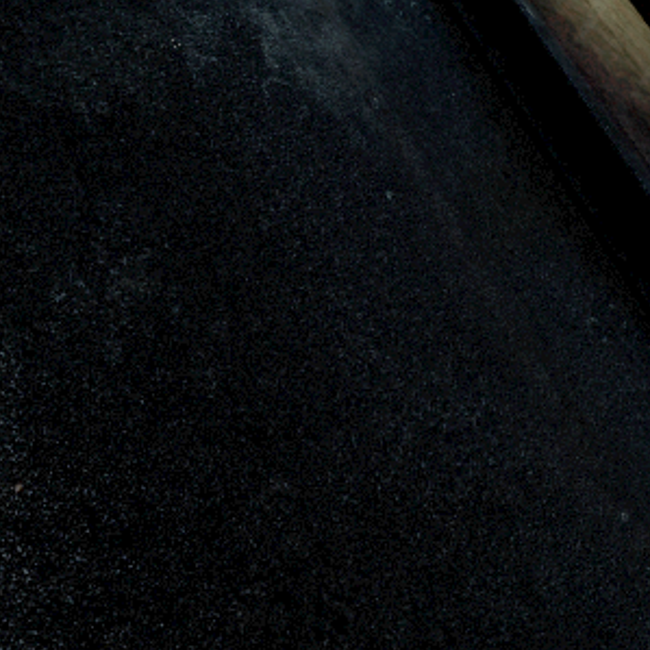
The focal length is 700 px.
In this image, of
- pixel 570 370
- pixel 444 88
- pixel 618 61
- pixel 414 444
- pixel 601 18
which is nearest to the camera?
pixel 414 444

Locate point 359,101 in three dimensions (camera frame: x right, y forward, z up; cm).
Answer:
(18, 401, 118)

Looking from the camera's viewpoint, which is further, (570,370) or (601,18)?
(601,18)

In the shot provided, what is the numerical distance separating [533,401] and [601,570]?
2.69 ft

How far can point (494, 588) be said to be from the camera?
2.47m

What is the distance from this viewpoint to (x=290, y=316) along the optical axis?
8.92ft

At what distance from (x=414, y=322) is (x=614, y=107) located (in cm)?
336

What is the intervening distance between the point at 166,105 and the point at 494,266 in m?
1.84

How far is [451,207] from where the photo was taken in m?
3.90

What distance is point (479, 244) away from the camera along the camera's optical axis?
12.6 ft

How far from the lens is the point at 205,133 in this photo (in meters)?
3.09

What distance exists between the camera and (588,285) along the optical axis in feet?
14.1

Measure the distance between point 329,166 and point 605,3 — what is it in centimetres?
505

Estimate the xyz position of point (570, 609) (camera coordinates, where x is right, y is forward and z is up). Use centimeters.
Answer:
(96, 262, -112)

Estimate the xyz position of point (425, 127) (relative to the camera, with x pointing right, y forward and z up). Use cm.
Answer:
(57, 427, 111)

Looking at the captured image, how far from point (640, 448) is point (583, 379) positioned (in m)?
0.45

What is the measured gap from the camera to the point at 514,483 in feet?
9.42

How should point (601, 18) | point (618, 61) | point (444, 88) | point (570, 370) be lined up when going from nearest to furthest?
point (570, 370) < point (444, 88) < point (618, 61) < point (601, 18)

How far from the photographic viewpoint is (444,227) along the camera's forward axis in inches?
148

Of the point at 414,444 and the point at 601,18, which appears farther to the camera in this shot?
the point at 601,18

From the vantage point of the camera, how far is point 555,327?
380 centimetres

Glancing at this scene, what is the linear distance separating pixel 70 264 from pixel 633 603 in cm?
260
